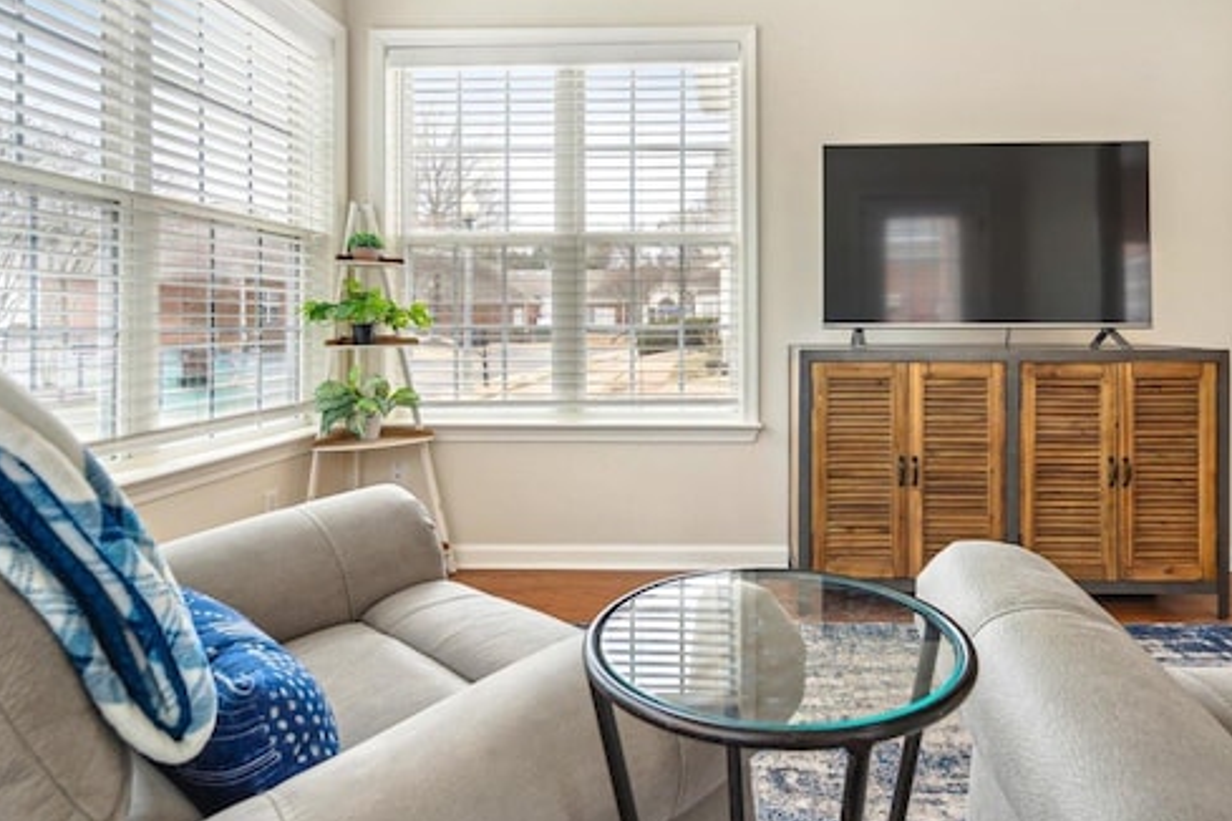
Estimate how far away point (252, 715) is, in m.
0.775
